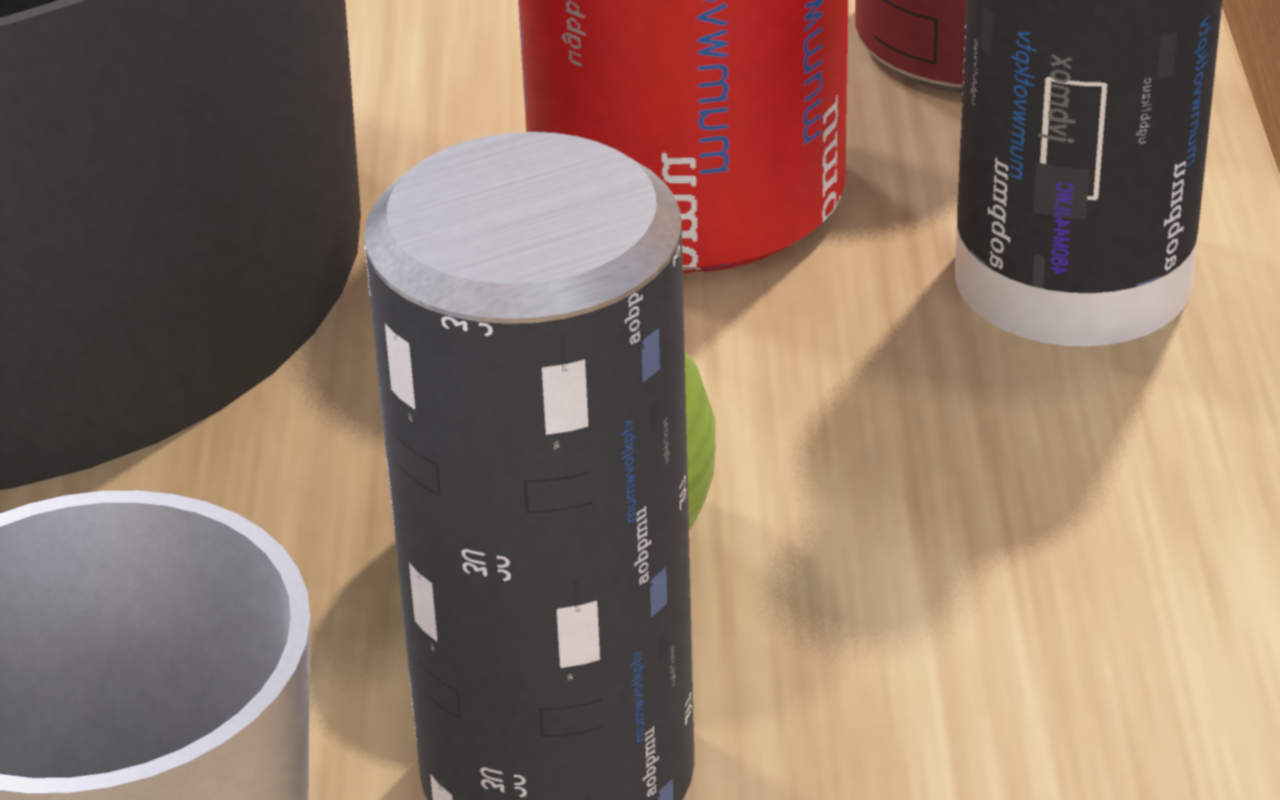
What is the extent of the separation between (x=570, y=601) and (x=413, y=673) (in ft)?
0.153

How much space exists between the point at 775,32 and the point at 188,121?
0.443 feet

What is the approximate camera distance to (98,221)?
0.620 metres

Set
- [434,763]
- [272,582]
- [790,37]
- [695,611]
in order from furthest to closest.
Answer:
[790,37] → [695,611] → [434,763] → [272,582]

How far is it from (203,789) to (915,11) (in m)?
0.374

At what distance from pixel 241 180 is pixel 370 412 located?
0.202 feet

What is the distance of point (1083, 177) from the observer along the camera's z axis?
652 mm

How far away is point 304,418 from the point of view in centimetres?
66.7

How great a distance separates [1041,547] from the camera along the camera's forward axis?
2.051 ft

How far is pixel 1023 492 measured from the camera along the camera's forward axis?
640 millimetres

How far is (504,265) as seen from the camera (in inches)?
18.87

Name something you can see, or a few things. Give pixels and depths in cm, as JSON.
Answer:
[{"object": "can", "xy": [538, 467], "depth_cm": 49.3}]

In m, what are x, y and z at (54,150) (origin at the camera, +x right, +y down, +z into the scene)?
(-0.119, -0.051, 0.604)

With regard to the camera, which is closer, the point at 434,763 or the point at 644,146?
the point at 434,763

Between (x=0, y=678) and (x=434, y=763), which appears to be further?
(x=434, y=763)

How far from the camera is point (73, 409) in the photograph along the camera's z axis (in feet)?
2.113

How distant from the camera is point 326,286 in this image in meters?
0.694

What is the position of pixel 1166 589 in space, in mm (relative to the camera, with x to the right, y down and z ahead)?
(109, 39, 613)
